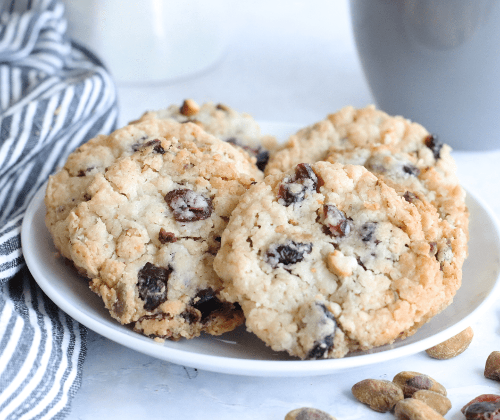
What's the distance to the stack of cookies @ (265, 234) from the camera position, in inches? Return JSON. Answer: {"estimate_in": 10.5}
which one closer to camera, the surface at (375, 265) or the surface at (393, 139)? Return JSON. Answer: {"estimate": "surface at (375, 265)"}
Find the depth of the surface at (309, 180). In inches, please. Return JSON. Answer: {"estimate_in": 11.0}
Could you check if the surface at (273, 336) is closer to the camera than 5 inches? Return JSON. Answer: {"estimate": false}
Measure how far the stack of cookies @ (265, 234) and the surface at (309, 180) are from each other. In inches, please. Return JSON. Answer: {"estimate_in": 1.0}
